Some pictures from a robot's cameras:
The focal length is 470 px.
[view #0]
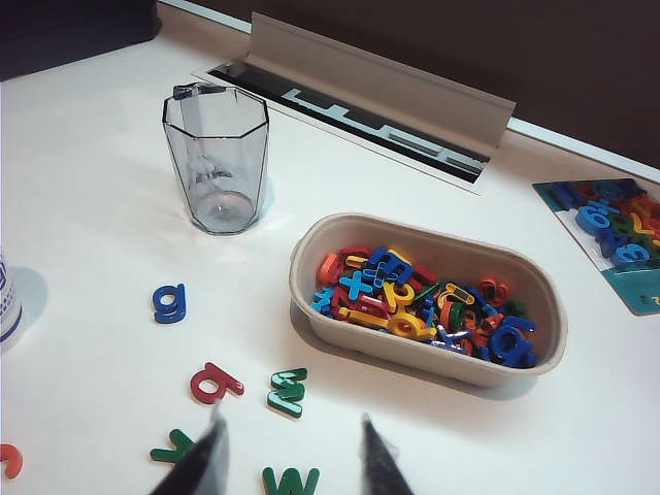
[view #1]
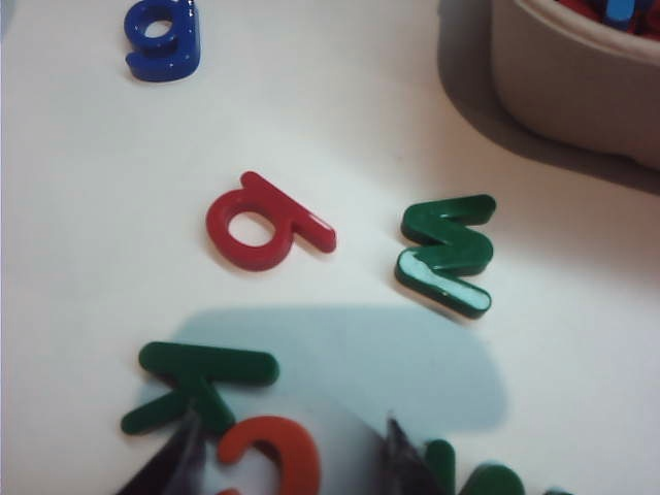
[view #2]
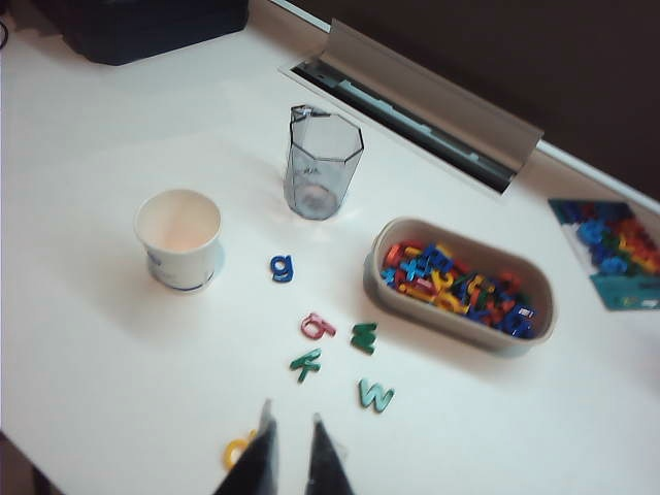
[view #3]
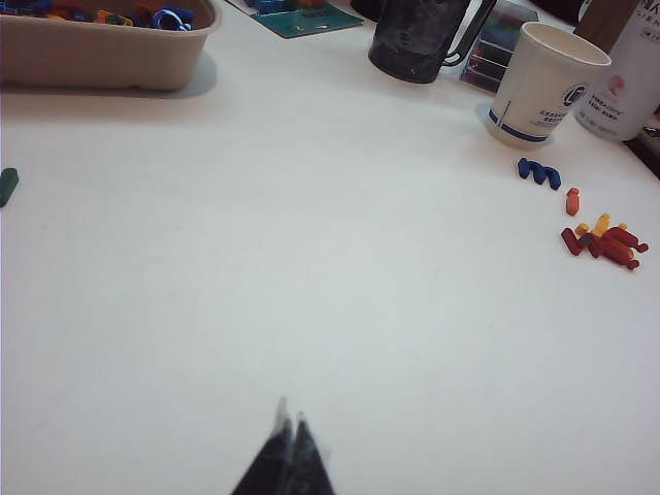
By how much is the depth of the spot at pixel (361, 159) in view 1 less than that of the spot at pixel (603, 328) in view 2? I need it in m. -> 0.388 m
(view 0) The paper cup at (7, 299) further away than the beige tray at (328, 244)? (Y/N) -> N
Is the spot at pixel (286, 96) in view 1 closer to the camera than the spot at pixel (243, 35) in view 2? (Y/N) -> Y
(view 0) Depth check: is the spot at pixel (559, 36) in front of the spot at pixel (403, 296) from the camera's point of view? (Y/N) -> N
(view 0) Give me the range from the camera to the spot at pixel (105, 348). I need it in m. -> 0.320 m
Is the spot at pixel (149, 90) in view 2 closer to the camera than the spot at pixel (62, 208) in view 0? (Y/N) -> N
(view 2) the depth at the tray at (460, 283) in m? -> 0.492 m
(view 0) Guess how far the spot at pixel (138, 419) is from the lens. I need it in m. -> 0.288 m
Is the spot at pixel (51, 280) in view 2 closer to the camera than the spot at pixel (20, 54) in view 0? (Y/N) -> Y
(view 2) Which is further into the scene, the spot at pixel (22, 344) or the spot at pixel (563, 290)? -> the spot at pixel (563, 290)
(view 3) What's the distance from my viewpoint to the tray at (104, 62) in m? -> 0.288 m
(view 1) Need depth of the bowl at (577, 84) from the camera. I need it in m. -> 0.103 m
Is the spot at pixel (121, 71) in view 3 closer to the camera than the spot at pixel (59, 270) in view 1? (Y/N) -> N
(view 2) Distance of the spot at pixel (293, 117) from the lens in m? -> 0.507 m
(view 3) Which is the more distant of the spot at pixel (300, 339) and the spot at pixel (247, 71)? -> the spot at pixel (247, 71)
